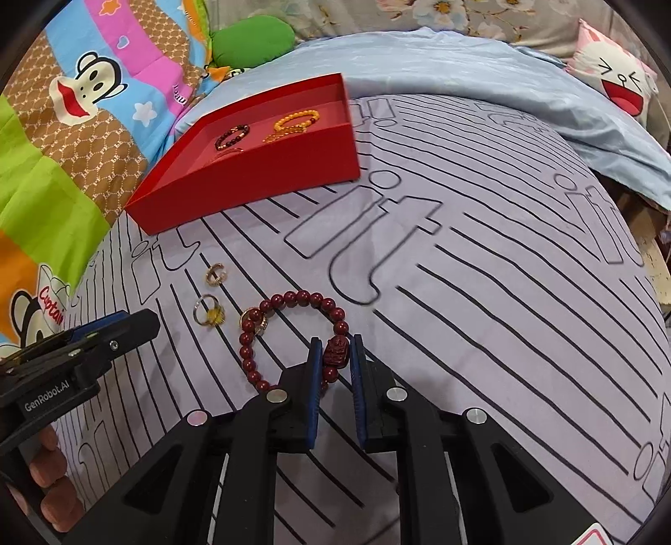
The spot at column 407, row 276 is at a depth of 5.6 inches.
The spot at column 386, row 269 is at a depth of 5.8 inches.
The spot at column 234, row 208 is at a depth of 8.5 inches.
